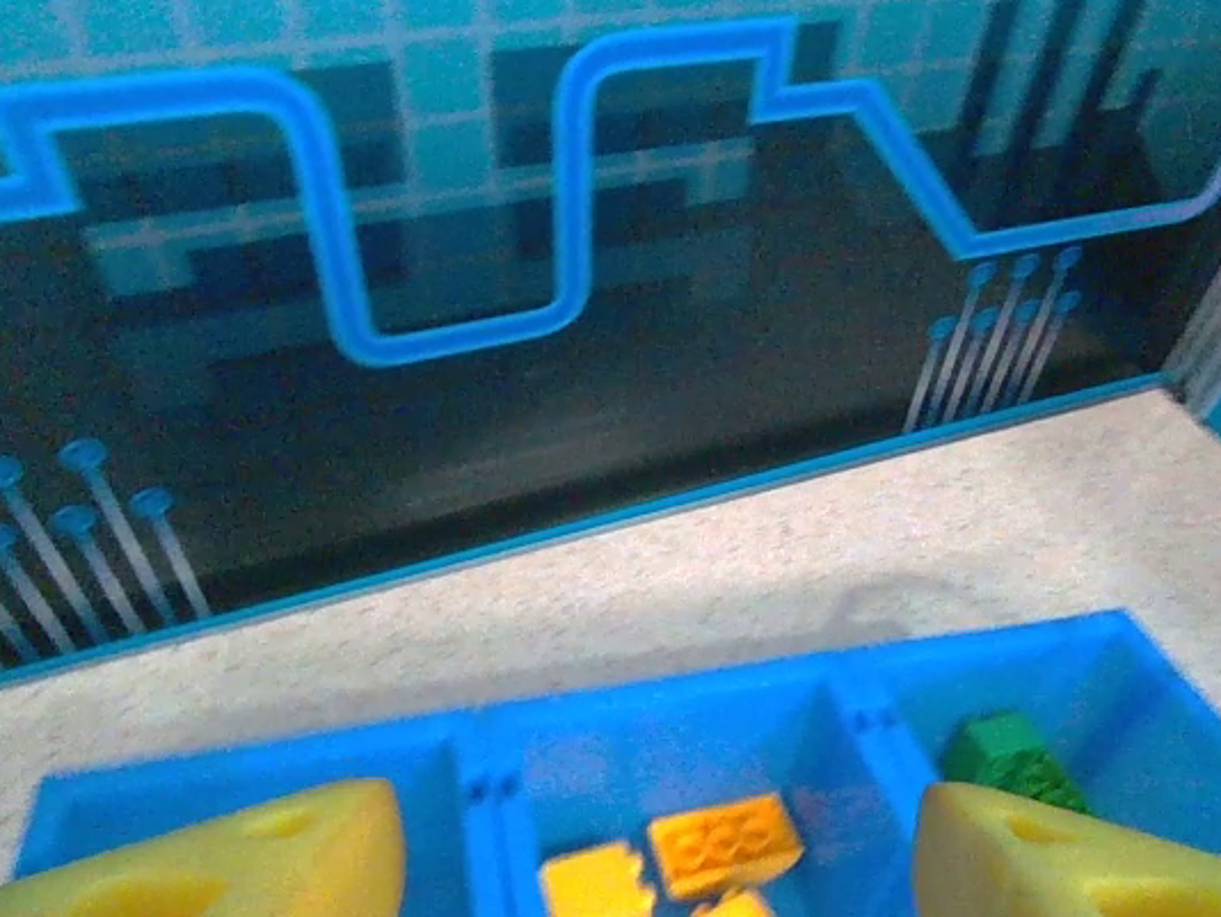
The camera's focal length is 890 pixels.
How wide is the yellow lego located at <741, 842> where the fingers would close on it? ~3.6 cm.
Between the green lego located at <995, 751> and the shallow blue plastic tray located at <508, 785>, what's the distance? ~22.5 cm.
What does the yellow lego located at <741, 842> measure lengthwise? ~6.6 cm.
